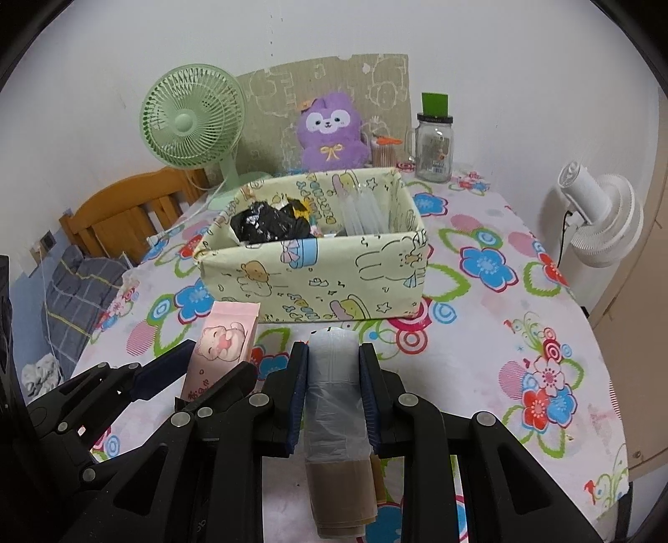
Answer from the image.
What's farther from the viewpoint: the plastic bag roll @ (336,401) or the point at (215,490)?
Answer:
The plastic bag roll @ (336,401)
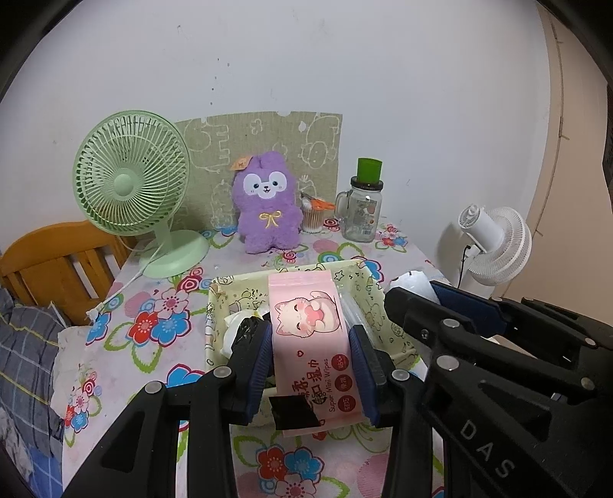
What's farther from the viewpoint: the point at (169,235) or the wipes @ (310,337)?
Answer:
The point at (169,235)
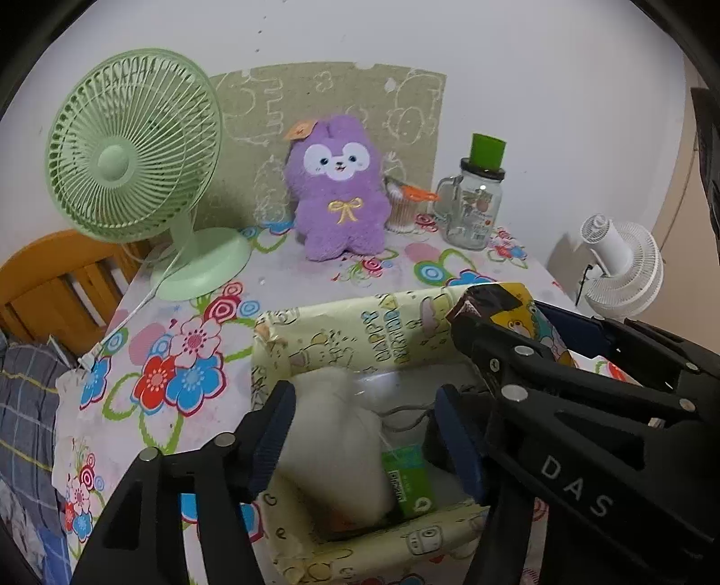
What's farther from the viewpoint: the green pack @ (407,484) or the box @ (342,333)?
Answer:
The box
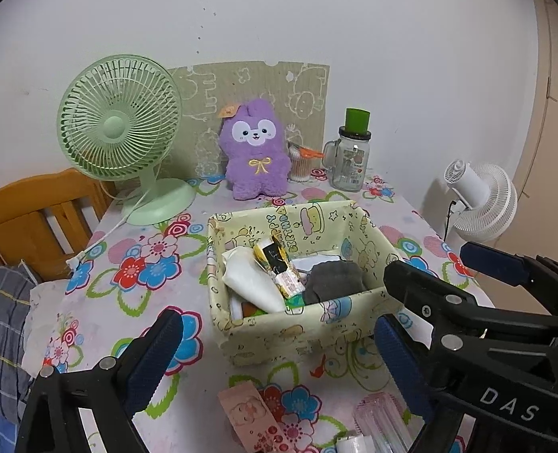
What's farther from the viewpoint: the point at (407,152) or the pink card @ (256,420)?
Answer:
The point at (407,152)
